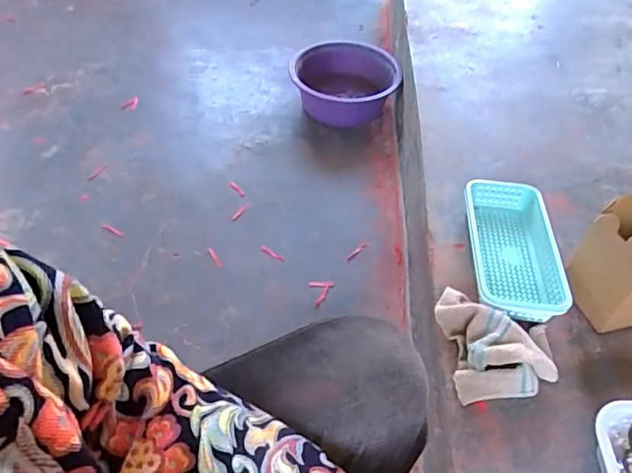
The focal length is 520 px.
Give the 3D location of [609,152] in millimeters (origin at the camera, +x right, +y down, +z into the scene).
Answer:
(594, -169, 1043)

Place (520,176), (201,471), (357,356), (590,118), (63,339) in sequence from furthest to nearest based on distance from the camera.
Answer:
(590,118)
(520,176)
(357,356)
(201,471)
(63,339)

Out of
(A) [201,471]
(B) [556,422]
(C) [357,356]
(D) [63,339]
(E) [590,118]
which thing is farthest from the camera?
(E) [590,118]

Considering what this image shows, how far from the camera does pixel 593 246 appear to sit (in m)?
0.706

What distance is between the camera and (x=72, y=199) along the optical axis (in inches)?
46.25

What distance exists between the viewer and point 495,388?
2.276ft

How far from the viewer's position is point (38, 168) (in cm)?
125.9

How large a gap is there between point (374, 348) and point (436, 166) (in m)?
0.650

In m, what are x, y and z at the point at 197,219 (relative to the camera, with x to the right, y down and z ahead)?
(-0.262, -0.038, 1.138)

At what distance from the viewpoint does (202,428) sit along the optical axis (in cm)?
34.4

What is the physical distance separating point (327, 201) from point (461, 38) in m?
0.563

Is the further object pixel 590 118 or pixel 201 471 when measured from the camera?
pixel 590 118

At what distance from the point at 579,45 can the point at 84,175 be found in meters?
1.279

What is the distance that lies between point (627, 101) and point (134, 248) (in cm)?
113.4

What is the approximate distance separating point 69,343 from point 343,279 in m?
0.787

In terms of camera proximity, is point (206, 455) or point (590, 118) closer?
point (206, 455)

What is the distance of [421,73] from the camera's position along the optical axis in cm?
120.8

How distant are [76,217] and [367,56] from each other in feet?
2.734

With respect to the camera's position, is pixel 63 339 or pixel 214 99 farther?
pixel 214 99

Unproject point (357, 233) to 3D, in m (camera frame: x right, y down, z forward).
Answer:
(0.089, -0.007, 1.106)

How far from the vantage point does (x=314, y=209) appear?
1.141 meters

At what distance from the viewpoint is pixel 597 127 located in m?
1.091

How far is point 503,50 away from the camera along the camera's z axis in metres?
1.280
